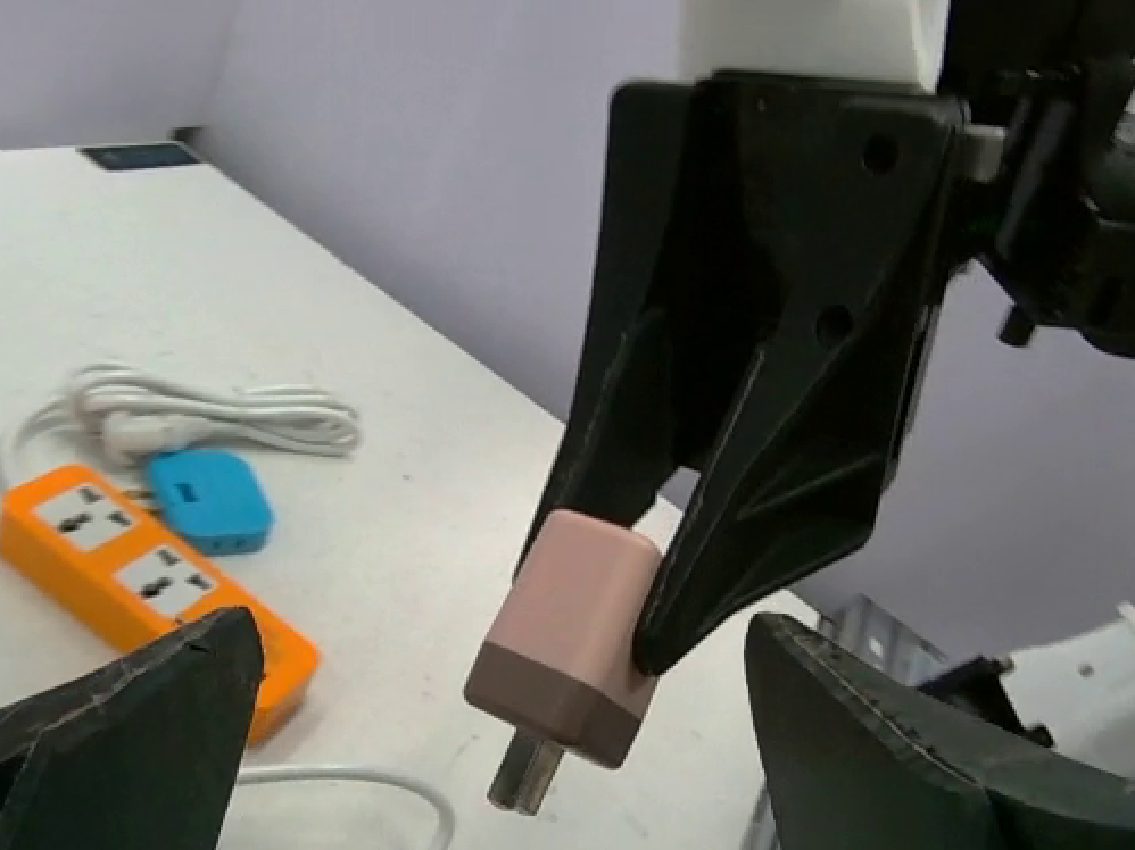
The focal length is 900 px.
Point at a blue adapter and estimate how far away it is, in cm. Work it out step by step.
Pixel: (208, 496)
Endpoints: (151, 503), (269, 503)
Size in the image = 269 - 151 = 118 px
True size ≈ 6.1 cm
Distance from the camera = focal length * true size / size in the image = 900 * 6.1 / 118 = 46.5 cm
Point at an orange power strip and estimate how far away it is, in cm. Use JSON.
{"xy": [139, 573], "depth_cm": 40.4}
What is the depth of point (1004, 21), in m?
0.220
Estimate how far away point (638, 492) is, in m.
0.220
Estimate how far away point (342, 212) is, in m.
0.819
